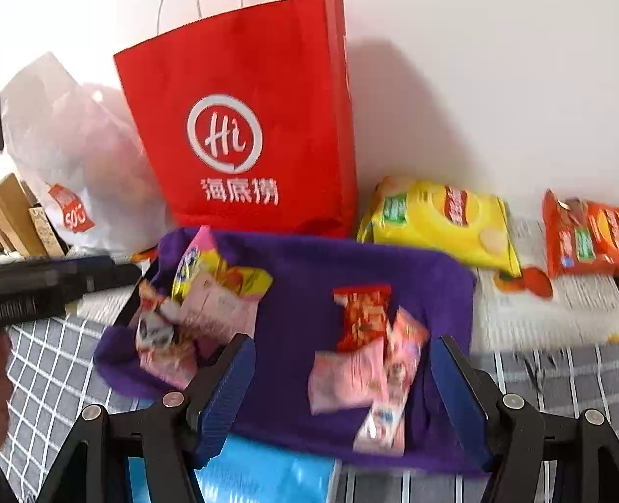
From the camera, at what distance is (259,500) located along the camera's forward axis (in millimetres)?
135

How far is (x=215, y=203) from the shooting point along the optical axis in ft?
1.108

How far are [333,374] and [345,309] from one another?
67 millimetres

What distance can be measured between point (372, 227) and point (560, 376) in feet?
0.832

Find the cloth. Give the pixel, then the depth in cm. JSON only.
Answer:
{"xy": [298, 280], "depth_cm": 32.4}

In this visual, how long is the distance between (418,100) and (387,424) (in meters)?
0.337

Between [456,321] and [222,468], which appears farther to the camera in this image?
[456,321]

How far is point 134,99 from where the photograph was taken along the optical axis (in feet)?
0.828

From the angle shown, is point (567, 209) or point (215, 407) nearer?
point (215, 407)

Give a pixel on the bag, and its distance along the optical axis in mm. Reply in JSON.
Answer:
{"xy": [249, 122], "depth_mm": 252}

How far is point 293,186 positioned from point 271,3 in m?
0.172

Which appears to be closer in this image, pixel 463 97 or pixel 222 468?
pixel 222 468

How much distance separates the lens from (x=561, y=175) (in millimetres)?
305

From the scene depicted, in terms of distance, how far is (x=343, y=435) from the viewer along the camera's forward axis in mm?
205

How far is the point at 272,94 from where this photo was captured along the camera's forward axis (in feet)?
0.739

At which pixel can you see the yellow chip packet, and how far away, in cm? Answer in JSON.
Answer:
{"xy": [441, 226], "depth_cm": 30.8}

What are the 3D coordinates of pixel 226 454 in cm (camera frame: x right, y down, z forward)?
(-5.7, 12.8, 15.8)

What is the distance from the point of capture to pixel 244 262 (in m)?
0.351

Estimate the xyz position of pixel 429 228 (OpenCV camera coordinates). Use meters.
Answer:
(0.129, -0.025, 0.308)

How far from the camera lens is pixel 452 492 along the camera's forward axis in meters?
0.157
